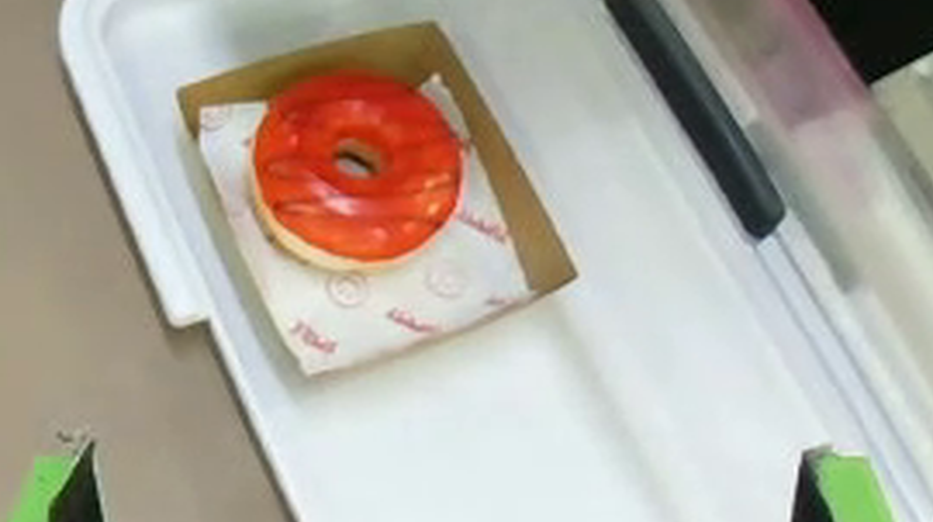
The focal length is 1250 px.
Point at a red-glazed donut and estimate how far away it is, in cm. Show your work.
Position in the image: (357, 160)
Endpoints: (253, 169), (461, 169)
Size in pixels = 461 - 253 = 208 px
Physical size ≈ 8.8 cm
Depth = focal length × physical size / size in pixels = 1250 × 8.8 / 208 = 52.9 cm
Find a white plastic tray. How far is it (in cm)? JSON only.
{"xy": [540, 509], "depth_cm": 49.4}
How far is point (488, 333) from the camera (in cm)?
53.2
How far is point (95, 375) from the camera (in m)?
0.487
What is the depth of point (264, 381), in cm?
48.2
